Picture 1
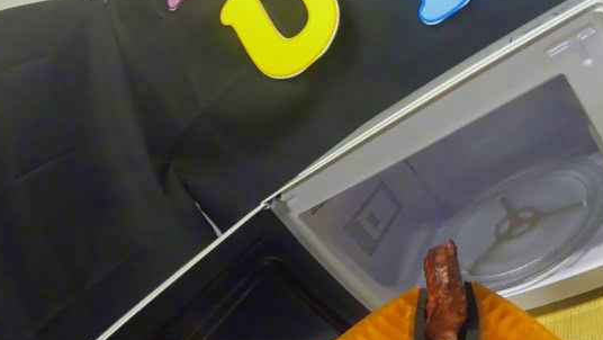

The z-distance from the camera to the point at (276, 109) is 0.767 m.
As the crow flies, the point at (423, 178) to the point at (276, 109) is 0.391 m.
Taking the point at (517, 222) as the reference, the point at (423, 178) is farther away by 0.154 m.
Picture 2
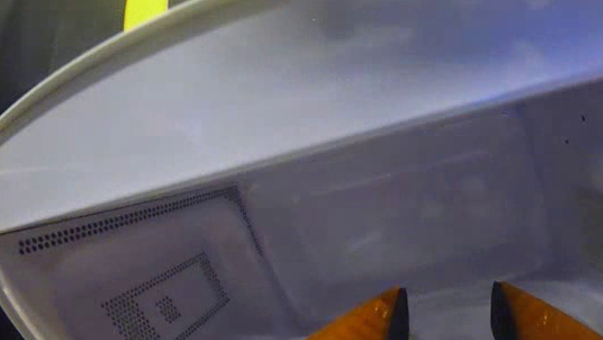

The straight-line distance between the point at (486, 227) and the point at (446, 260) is 0.043 m.
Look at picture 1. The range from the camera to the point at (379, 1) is 0.560 m.
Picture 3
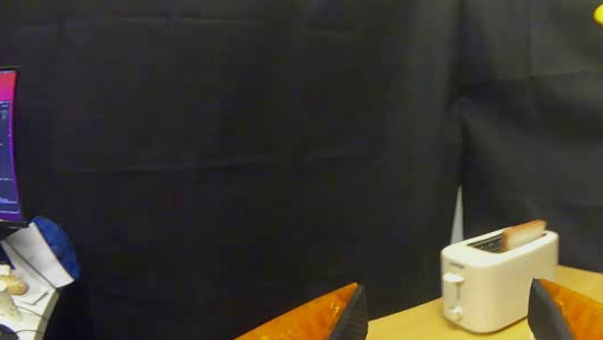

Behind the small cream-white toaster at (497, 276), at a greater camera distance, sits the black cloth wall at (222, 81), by 0.327 m.
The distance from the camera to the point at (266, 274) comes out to 0.805 m.
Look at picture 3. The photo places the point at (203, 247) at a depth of 0.773 m.
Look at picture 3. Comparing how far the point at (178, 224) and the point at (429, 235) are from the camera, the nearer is the point at (178, 224).
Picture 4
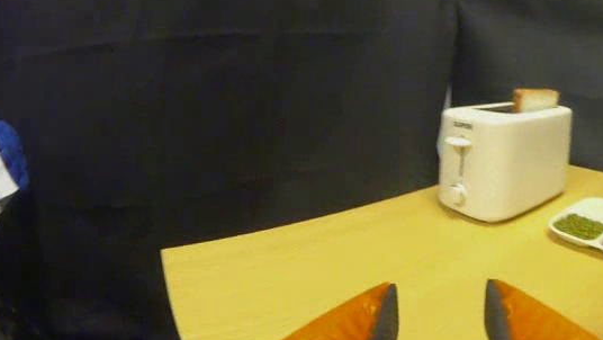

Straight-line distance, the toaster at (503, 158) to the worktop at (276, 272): 0.296 m.
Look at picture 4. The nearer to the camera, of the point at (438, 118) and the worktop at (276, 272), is the worktop at (276, 272).
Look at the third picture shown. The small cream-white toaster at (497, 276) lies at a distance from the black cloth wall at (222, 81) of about 0.662 m.
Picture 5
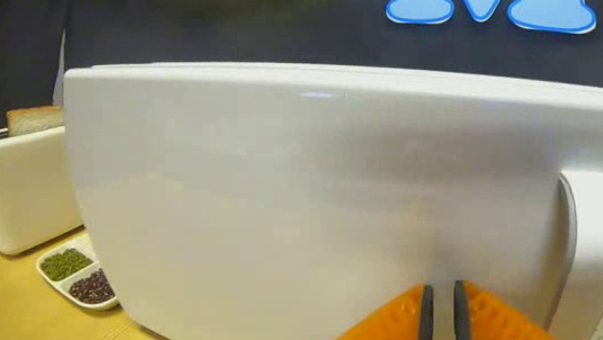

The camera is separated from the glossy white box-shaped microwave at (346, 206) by 0.129 m.
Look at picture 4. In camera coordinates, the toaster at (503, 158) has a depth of 0.377 m.
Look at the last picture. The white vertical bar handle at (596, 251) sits 0.074 m from the camera.
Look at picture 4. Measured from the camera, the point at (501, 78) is 0.717 m away.
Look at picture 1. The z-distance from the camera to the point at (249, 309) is 0.246 m.
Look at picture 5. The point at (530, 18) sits 0.387 m from the camera.
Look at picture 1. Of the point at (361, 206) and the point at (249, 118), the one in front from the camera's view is the point at (361, 206).
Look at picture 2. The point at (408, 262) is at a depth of 0.270 m.
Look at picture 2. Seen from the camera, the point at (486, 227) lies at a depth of 0.248 m.
